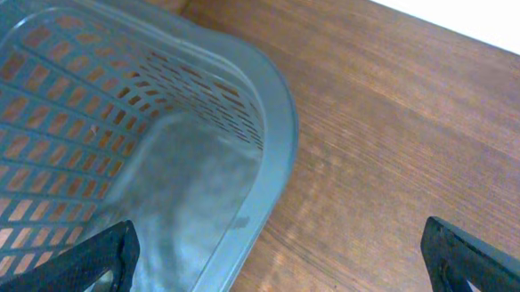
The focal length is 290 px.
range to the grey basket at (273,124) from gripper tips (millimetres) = 76
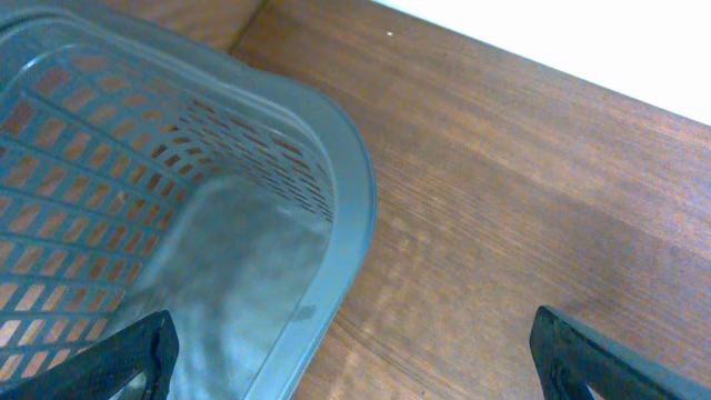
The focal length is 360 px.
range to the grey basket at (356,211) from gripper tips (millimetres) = 68
